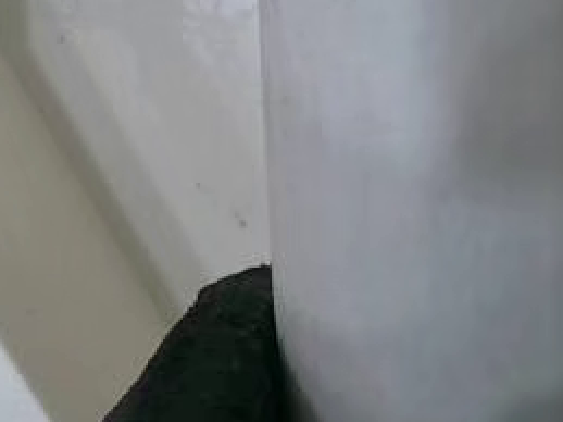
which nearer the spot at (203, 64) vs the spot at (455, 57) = the spot at (455, 57)
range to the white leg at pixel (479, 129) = 63 mm
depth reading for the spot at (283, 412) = 79 mm
